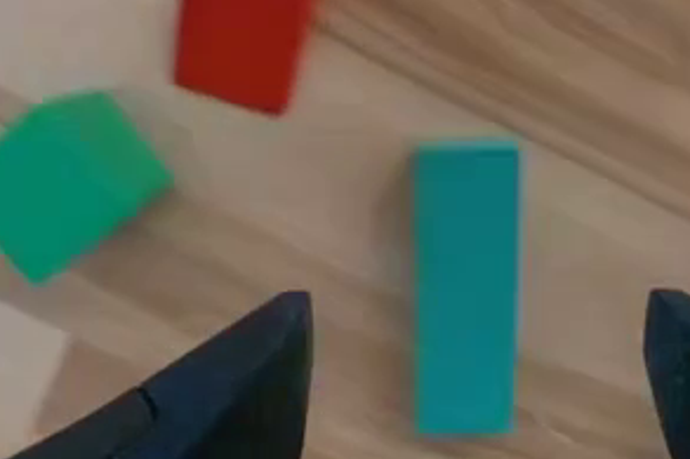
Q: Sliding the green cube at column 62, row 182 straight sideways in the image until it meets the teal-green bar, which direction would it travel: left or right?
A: Right.
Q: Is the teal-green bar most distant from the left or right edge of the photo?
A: Left.
